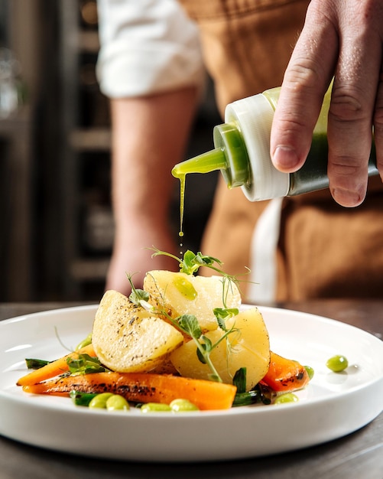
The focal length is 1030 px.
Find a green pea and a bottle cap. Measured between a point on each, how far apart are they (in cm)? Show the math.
Green pea: at (155, 408), depth ≈ 50.0 cm
Bottle cap: at (258, 148), depth ≈ 55.7 cm
Difference across the image ≈ 14.1 cm
Depth difference = 55.7 - 50.0 = 5.7 cm
Total distance = √(difference across the image² + depth difference²) = √(14.1² + 5.7²) = 15.2 cm
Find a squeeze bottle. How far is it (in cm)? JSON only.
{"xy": [254, 151], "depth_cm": 55.7}
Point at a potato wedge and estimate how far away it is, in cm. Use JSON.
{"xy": [231, 351], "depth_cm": 53.1}
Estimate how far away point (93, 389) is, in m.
0.528
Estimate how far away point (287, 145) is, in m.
0.540
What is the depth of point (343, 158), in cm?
56.2
